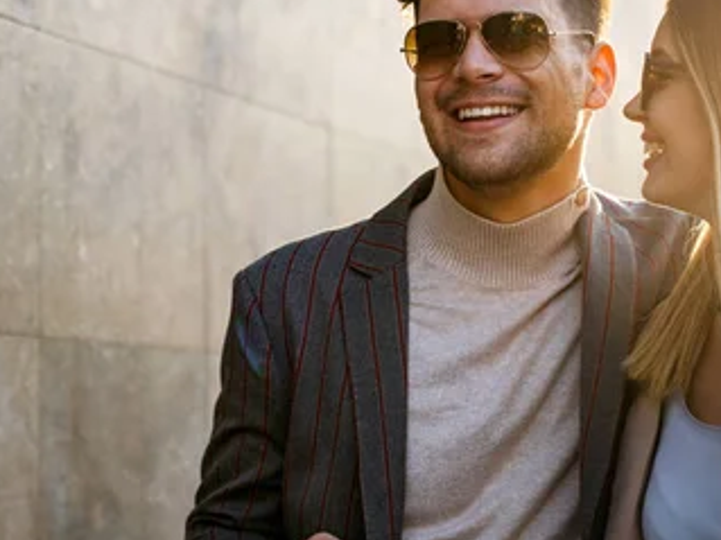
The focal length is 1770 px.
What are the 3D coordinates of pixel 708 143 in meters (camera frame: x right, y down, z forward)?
(0.65, -0.24, 3.29)

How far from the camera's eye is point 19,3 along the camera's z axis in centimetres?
524

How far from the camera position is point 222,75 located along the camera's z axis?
641 cm

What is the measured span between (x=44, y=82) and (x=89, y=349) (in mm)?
839

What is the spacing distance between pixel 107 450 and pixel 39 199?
2.86ft

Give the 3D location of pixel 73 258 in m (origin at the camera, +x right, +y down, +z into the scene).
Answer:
(-0.88, -0.04, 5.48)

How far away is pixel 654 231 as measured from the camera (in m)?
4.02

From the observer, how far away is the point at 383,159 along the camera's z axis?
7781 millimetres

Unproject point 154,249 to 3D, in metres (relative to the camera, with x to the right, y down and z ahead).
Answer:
(-0.69, -0.07, 5.96)

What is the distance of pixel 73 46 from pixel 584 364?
249cm

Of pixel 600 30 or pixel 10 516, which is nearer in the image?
pixel 600 30

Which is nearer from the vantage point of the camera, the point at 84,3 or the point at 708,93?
the point at 708,93

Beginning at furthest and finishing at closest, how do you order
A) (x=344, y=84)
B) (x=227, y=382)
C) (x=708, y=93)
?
(x=344, y=84) → (x=227, y=382) → (x=708, y=93)

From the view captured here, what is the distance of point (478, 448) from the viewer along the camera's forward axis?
3.63 m

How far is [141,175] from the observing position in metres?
5.88

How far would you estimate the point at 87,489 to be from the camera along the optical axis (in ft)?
18.1

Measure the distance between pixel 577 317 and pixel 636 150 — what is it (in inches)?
338

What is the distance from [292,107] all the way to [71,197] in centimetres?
164

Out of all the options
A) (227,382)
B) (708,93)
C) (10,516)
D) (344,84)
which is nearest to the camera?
(708,93)

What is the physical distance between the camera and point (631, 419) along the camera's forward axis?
134 inches

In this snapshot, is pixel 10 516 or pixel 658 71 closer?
pixel 658 71

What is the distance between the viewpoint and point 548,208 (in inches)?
155

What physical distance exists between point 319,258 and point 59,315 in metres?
1.70
